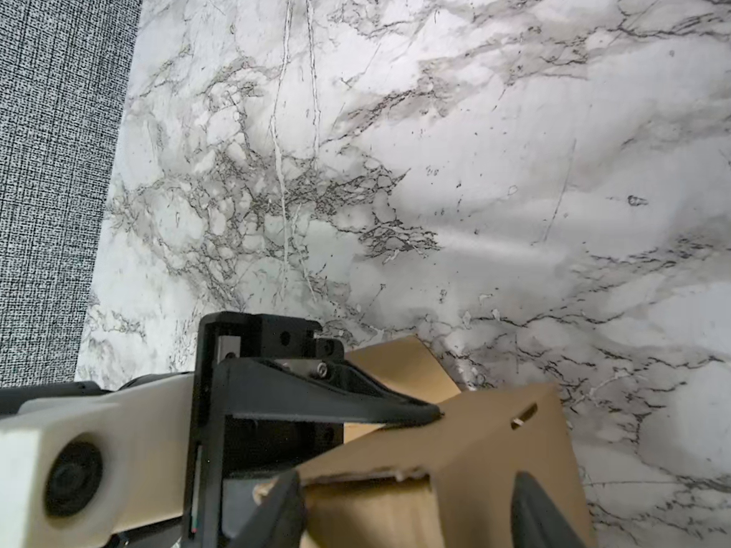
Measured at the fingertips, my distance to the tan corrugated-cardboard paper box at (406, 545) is 0.012 meters.
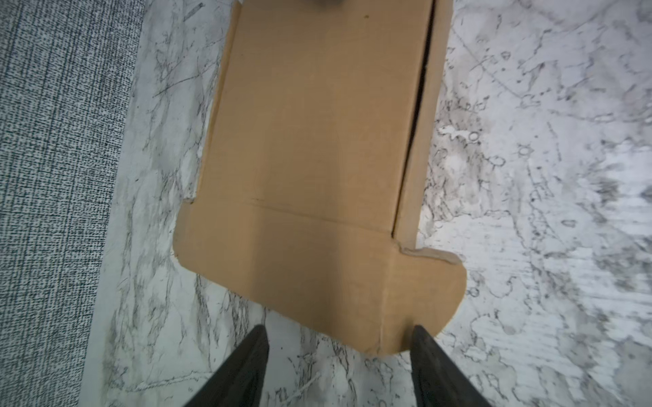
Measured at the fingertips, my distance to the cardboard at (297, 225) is 0.049 meters.
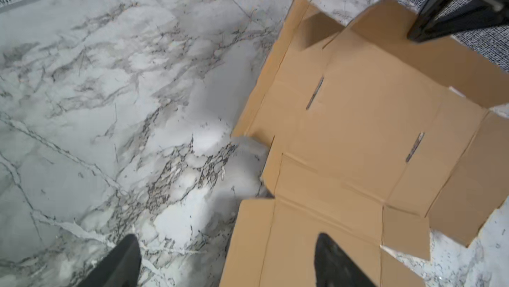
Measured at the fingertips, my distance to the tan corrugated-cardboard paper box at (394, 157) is 0.278 meters.
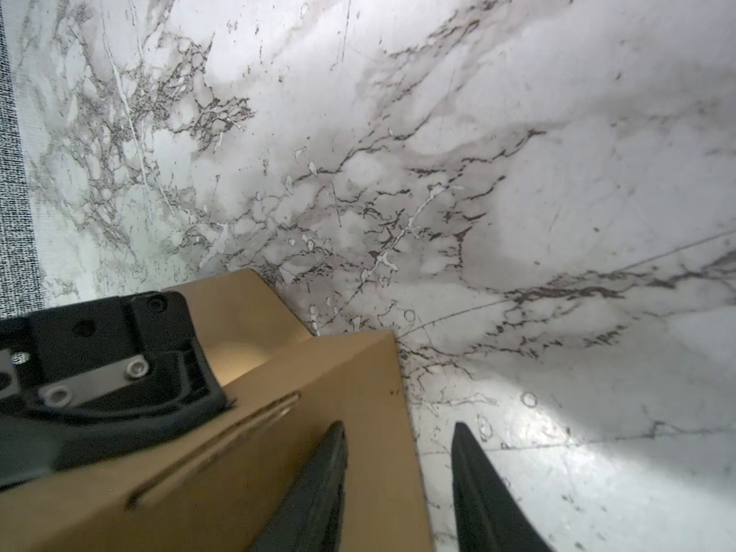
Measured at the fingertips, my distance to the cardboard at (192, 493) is 0.054 meters.
